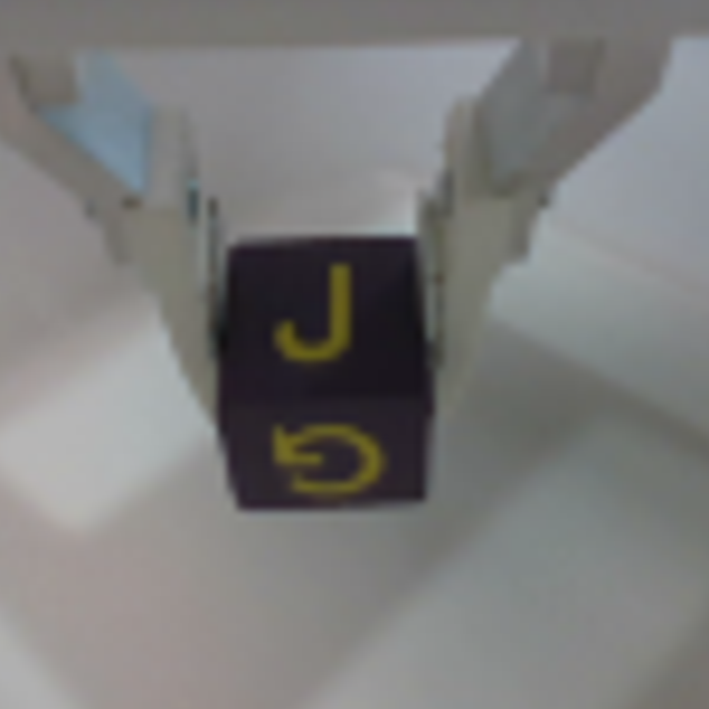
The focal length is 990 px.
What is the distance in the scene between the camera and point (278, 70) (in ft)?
1.232

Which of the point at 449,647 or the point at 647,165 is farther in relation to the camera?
the point at 647,165

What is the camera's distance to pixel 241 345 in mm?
175

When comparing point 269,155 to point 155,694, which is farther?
point 269,155

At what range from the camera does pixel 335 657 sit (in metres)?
0.215

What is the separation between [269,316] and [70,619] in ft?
0.313

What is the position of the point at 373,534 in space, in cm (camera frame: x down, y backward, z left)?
(4.3, -23.9, -0.5)

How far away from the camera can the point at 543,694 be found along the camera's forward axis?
8.18 inches

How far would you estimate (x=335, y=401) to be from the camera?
6.66 inches

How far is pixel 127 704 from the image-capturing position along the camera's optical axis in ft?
0.689

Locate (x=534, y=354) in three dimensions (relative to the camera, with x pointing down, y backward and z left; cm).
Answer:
(0.0, -28.0, -5.1)

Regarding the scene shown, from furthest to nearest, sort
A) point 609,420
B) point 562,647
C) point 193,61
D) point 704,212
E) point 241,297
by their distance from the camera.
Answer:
point 193,61 → point 704,212 → point 609,420 → point 562,647 → point 241,297

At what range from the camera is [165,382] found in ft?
0.907

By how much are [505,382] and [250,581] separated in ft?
0.297

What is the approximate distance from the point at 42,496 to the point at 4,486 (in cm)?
1.1

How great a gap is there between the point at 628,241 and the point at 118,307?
0.158 metres

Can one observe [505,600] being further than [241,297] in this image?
Yes

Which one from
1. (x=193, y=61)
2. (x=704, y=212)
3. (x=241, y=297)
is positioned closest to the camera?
(x=241, y=297)

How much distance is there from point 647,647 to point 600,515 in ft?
0.116

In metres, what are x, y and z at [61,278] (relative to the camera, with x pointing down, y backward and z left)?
(-0.023, -0.307, 0.090)

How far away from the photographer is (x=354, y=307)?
0.179 metres

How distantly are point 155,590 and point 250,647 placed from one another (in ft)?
0.091

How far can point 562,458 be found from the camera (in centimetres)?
25.2
